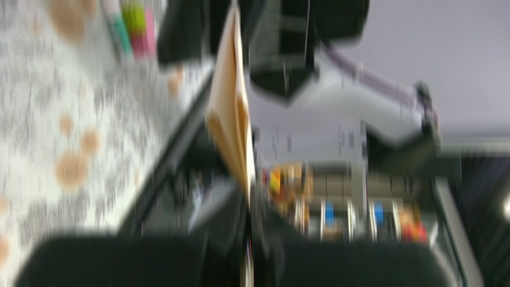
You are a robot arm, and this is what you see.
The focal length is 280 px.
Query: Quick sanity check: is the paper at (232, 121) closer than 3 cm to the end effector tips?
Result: nope
